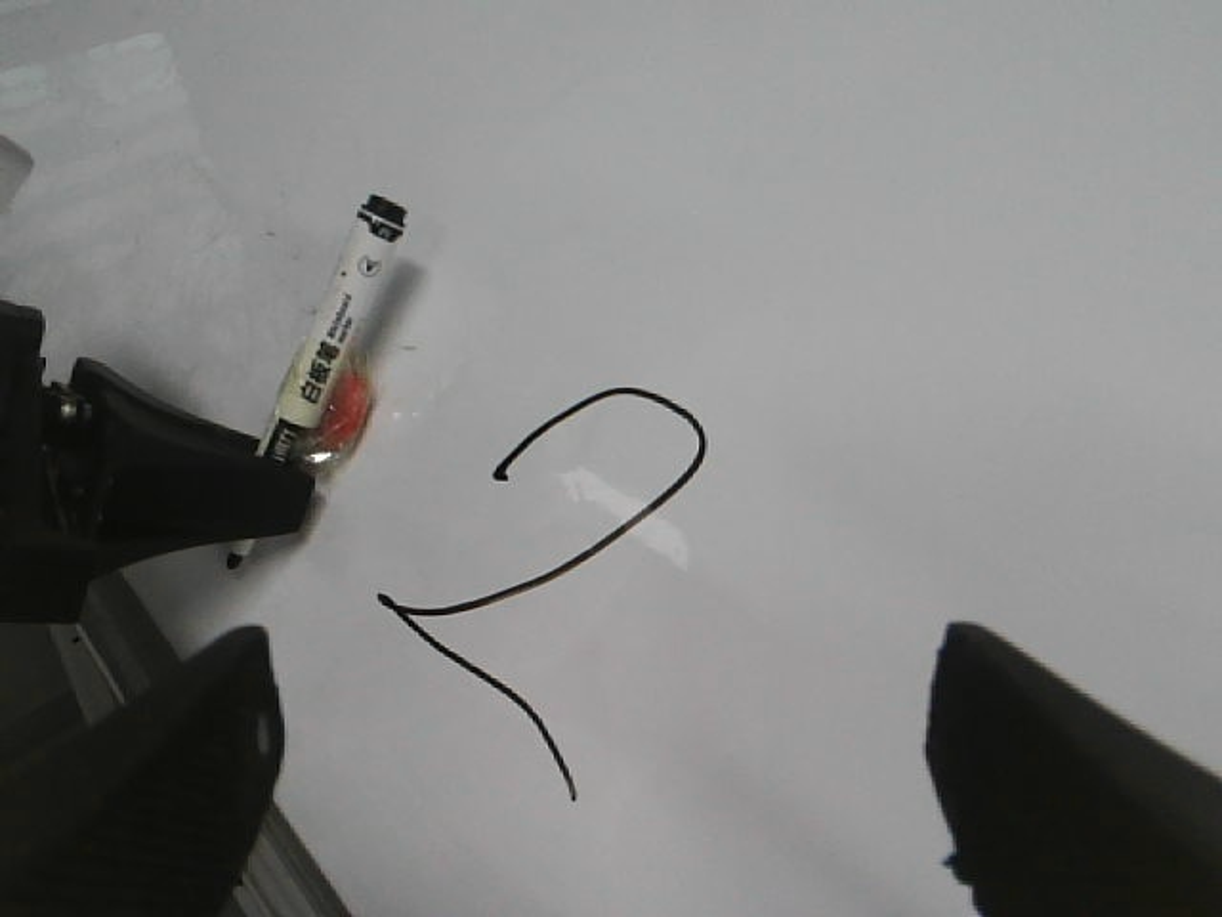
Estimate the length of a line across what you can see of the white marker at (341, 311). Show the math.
Physical span ≈ 9.4 cm
Edge pixels: (277, 459), (390, 200)
Apparent span = √((390 − 277)² + (459 − 200)²) = 283 px
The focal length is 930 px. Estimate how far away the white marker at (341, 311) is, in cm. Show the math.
Depth = focal length × physical span ÷ apparent span = 930 × 9.4 ÷ 283 = 30.9 cm
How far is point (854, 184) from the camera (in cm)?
26.2
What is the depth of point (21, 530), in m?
0.227
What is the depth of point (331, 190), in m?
0.378
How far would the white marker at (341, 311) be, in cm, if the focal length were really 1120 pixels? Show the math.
Depth = focal length × physical span ÷ apparent span = 1120 × 9.4 ÷ 283 = 37.2 cm
